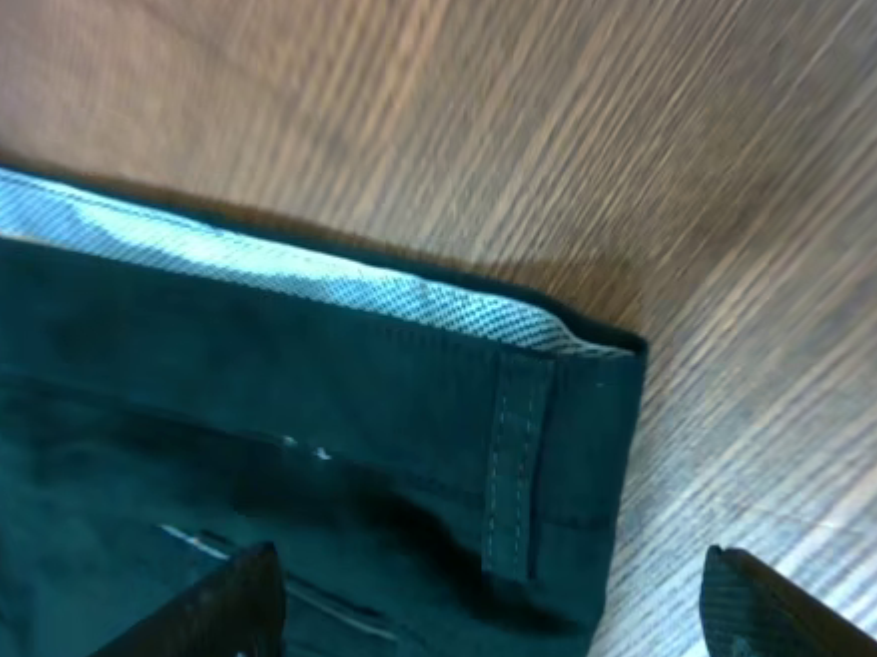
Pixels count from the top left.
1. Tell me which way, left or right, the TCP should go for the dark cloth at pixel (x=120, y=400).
left
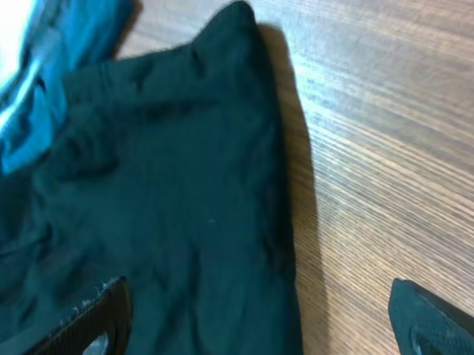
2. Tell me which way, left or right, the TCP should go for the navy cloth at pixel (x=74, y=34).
left
